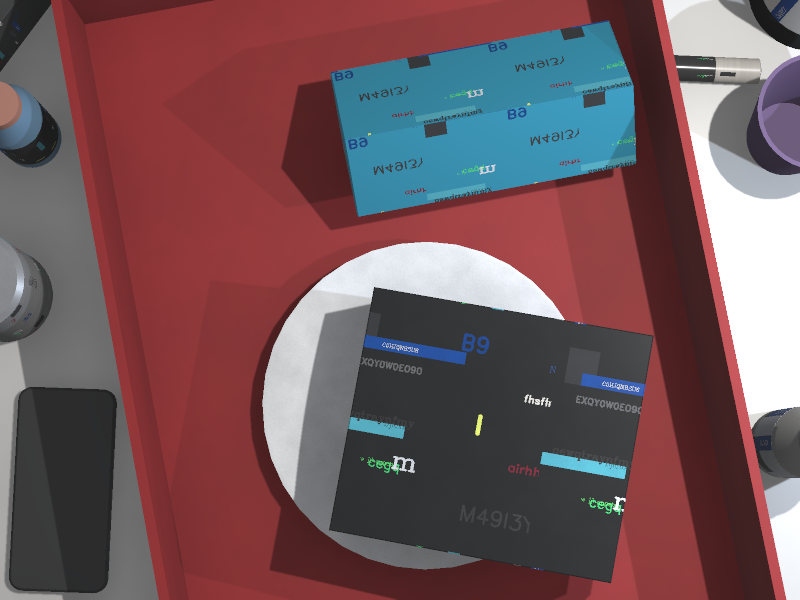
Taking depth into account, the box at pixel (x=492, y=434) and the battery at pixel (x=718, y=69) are one foot apart.
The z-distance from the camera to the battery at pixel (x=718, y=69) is five feet.
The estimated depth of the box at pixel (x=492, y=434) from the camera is four feet.
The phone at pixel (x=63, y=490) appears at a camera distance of five feet.
